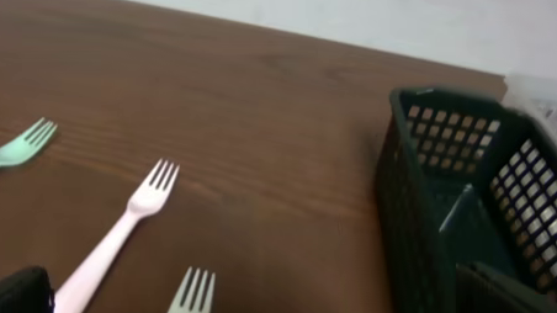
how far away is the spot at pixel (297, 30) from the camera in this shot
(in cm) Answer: 58.5
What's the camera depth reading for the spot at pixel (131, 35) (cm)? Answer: 50.2
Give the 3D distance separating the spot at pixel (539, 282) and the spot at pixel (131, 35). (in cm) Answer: 49.6
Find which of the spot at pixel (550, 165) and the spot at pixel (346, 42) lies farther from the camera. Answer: spot at pixel (346, 42)
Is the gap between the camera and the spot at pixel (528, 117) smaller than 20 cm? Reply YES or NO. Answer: NO
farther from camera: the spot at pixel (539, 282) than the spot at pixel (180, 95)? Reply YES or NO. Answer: NO
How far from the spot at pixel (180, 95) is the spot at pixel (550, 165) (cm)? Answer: 33.6
